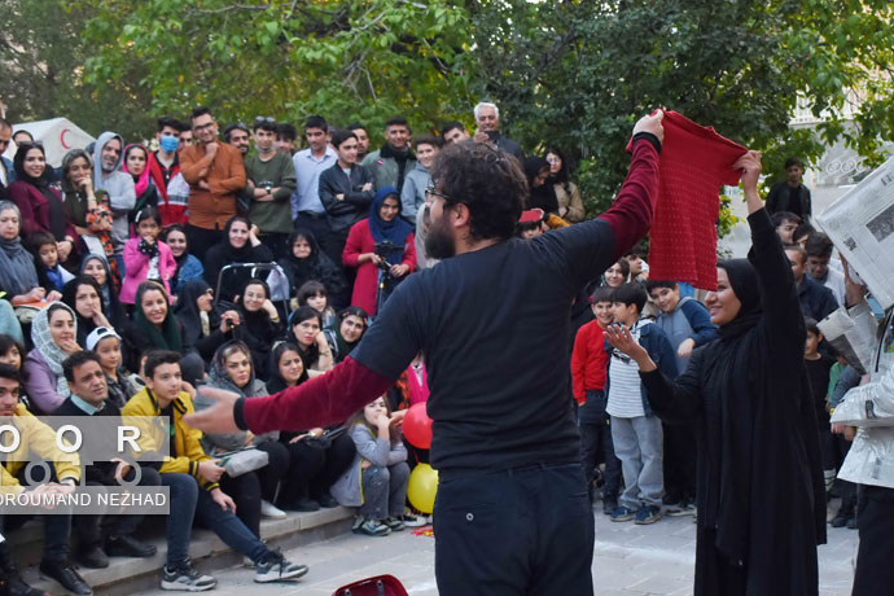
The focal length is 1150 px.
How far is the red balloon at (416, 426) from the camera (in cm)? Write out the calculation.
Opposite edges: (419, 402), (419, 449)
Real span ≈ 36.6 cm
Apparent span = 449 - 402 = 47 px
Depth = focal length · real span / apparent span = 1150 · 36.6 / 47 = 895.5 cm
